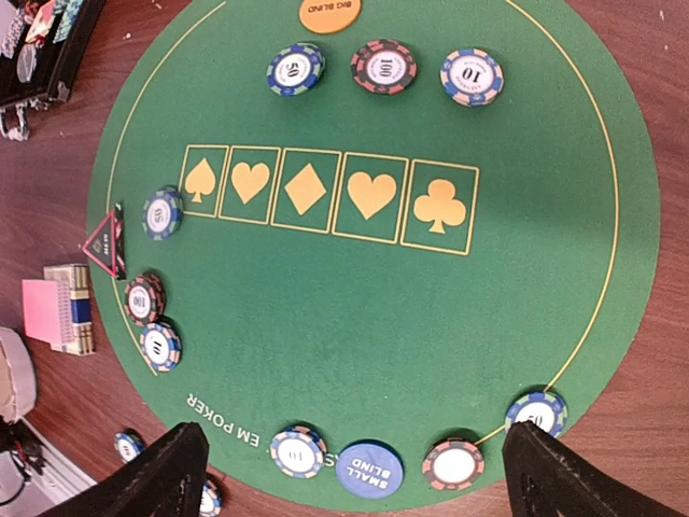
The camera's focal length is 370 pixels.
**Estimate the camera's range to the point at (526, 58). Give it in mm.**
roughly 208 mm

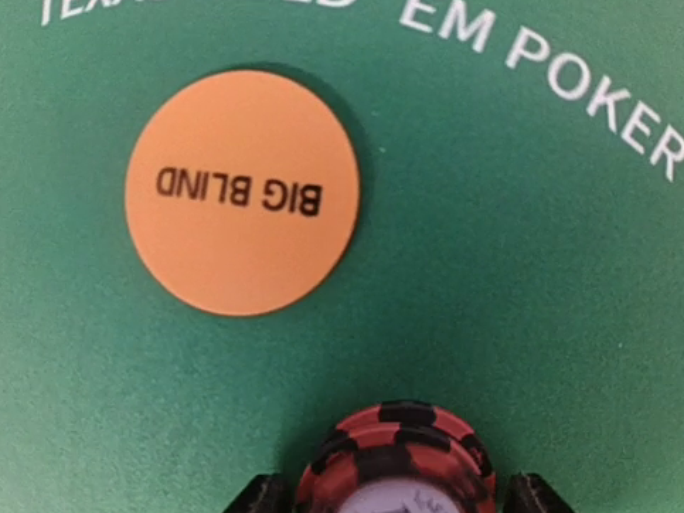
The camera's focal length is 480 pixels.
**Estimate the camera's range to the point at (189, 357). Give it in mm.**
roughly 99 mm

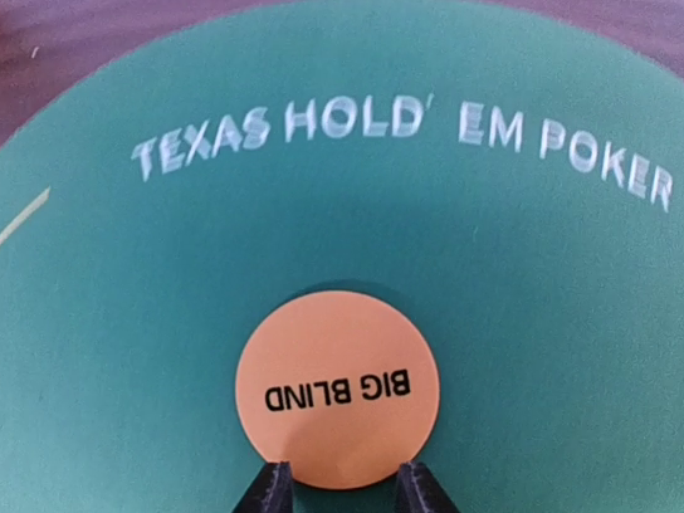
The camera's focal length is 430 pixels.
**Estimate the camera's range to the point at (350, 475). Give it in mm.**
roughly 92 mm

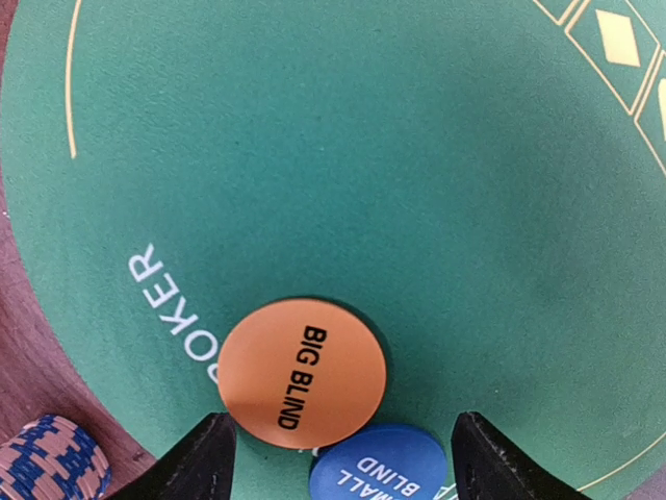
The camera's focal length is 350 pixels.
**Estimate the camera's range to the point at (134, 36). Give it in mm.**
roughly 83 mm

